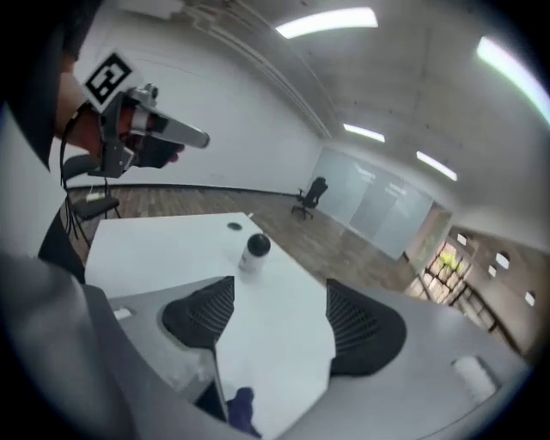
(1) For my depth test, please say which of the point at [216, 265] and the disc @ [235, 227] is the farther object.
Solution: disc @ [235, 227]
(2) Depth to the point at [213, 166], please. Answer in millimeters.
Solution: 2366
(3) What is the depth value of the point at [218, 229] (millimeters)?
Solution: 447
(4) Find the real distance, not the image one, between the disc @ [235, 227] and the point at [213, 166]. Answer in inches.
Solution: 95.5
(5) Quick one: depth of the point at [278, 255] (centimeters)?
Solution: 44.3
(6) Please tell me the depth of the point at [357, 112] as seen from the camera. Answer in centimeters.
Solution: 268.4
